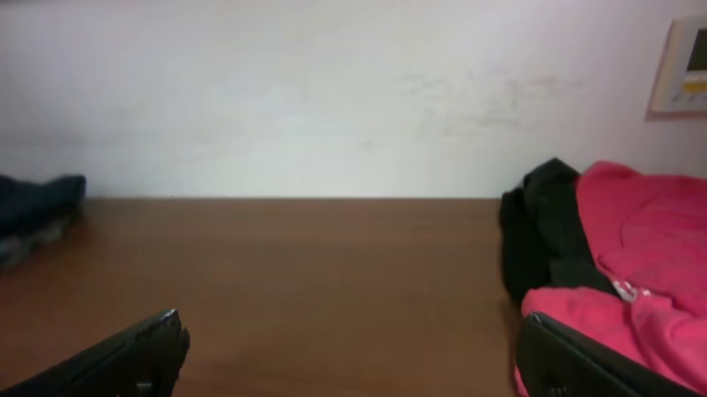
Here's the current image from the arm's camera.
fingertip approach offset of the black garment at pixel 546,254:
28.7 cm
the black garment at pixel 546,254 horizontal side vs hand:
Right
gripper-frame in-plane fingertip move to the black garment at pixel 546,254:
23.0 cm to the right, 16.5 cm down
